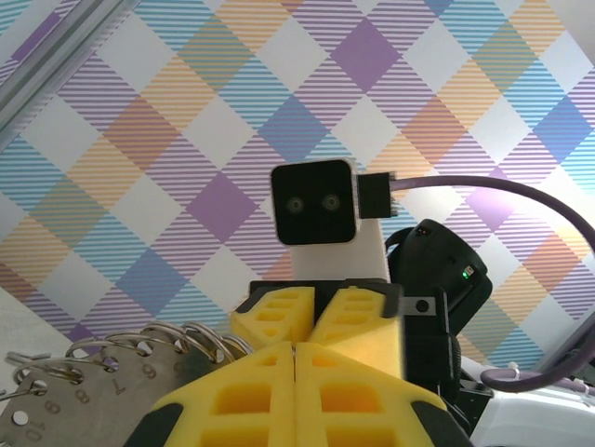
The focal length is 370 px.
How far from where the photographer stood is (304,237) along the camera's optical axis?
181 millimetres

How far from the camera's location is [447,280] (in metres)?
0.230

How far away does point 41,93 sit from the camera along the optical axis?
55.4 centimetres

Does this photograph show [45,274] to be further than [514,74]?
No

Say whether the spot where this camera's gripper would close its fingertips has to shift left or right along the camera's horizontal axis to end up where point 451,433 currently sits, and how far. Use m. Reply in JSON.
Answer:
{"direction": "right", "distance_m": 0.023}

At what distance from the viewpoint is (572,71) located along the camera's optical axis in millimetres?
651

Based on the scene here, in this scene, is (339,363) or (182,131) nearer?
(339,363)

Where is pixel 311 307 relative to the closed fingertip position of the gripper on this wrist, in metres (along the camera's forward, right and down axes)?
(0.059, 0.007, -0.001)

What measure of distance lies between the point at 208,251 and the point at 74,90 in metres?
0.331

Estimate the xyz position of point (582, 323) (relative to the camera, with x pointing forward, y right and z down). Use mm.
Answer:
(728, 585, 199)

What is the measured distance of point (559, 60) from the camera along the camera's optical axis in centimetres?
64.5

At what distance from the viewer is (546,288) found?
2.324 ft

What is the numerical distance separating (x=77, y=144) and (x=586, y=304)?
0.987 metres

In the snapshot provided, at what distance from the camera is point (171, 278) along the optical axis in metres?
0.625

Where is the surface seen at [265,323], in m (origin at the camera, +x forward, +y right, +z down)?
(0.119, -0.009, 0.032)

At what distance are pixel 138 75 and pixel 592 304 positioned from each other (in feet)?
3.116

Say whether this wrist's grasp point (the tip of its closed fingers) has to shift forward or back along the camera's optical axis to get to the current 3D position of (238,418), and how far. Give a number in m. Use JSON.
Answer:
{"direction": "back", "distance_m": 0.033}

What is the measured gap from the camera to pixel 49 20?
0.509 meters

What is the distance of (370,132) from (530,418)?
0.466m

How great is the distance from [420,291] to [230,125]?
500 millimetres

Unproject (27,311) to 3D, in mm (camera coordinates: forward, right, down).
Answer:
(522, -383, 125)

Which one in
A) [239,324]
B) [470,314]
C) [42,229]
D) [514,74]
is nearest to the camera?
[239,324]

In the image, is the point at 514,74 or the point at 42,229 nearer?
the point at 42,229

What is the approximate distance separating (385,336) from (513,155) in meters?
0.688

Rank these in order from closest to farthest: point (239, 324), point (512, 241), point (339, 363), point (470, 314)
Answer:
1. point (339, 363)
2. point (239, 324)
3. point (470, 314)
4. point (512, 241)

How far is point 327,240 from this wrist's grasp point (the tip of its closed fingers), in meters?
0.092

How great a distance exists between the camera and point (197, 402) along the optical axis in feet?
0.210
